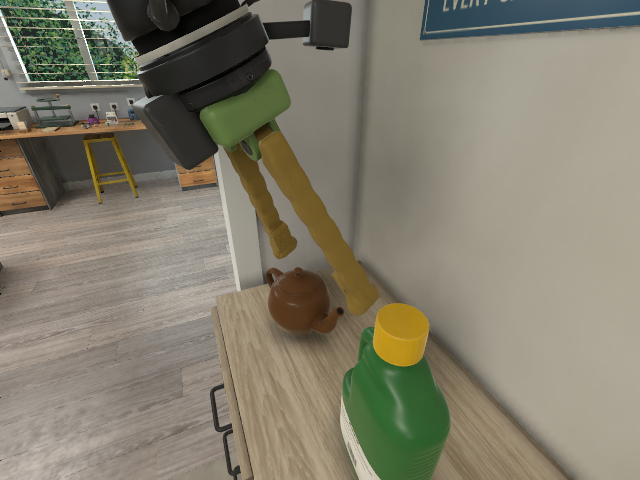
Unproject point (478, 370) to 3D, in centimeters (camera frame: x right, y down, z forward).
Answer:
(30.1, 24.8, 59.3)

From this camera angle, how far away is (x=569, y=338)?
42.4 cm

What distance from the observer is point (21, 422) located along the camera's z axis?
133.9 centimetres

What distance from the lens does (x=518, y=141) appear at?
0.434 meters

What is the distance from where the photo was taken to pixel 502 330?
1.717 ft

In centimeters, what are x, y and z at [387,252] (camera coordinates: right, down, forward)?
(17.4, 3.2, 80.6)

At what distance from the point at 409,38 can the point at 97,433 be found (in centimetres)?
176.5

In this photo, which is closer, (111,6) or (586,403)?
(111,6)

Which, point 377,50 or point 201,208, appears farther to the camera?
point 201,208

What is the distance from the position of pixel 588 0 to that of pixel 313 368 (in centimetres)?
65.8

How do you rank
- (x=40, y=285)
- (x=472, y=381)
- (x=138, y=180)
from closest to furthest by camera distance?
1. (x=472, y=381)
2. (x=40, y=285)
3. (x=138, y=180)

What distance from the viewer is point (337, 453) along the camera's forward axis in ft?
1.599

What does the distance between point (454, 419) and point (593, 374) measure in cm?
22.3

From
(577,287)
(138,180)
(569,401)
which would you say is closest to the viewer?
(577,287)

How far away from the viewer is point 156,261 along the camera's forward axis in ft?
7.860

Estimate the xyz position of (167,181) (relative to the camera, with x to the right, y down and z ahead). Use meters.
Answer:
(-1.925, -0.739, 3.938)

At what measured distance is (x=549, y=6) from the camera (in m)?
0.365

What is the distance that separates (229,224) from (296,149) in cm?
24.9

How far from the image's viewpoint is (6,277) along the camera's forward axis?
7.285 ft

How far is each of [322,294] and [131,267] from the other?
2.189 meters

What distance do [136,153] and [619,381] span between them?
4.438 meters

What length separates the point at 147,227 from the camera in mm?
2874

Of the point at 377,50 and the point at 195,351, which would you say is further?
the point at 195,351
